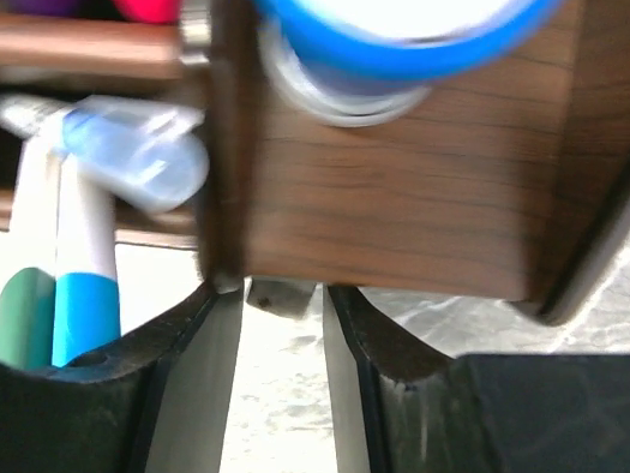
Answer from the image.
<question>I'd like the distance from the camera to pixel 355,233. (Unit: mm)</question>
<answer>106 millimeters.</answer>
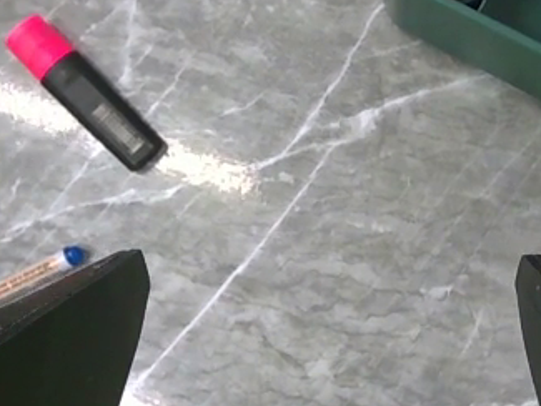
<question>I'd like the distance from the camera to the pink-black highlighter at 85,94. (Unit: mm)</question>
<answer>375 millimeters.</answer>
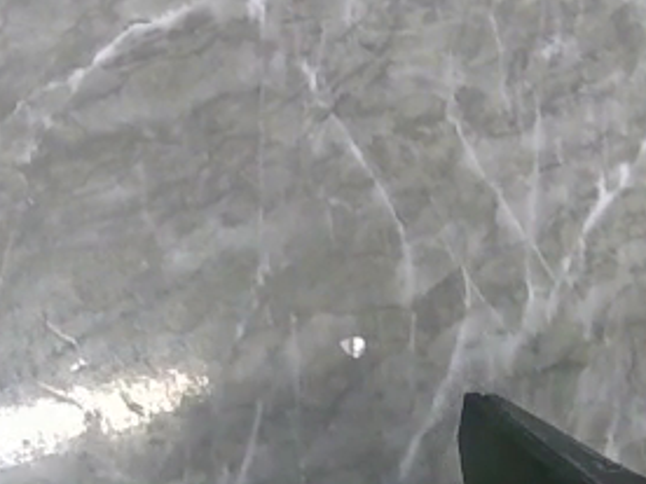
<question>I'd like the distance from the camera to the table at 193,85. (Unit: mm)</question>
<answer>295 millimeters.</answer>
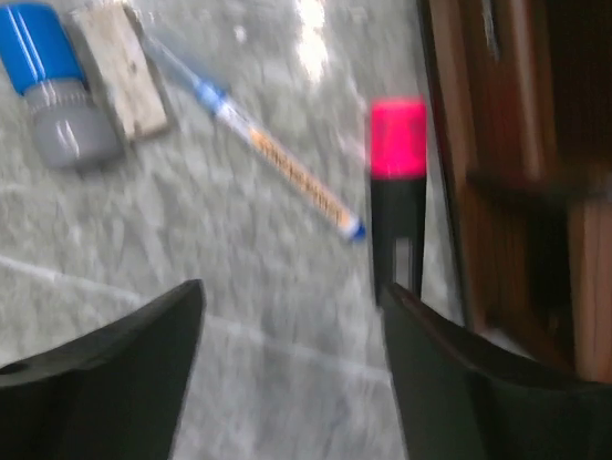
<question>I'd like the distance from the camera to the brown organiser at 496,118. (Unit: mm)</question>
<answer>181 millimeters.</answer>
